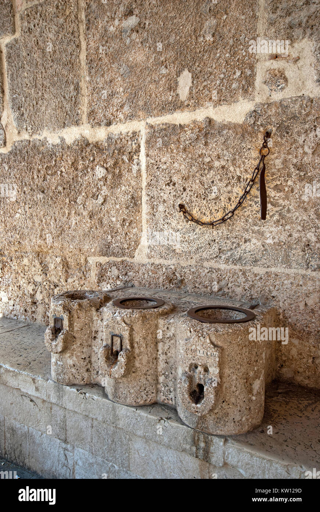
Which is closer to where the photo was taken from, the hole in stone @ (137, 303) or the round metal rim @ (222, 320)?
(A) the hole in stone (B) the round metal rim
B
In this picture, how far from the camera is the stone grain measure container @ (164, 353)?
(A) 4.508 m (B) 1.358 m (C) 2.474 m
C
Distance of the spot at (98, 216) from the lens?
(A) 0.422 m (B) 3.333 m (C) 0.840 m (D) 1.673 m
B
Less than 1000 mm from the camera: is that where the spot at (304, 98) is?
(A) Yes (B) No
B
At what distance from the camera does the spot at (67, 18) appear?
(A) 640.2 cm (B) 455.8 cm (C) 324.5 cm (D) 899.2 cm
C
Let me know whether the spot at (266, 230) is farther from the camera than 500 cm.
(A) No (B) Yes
A
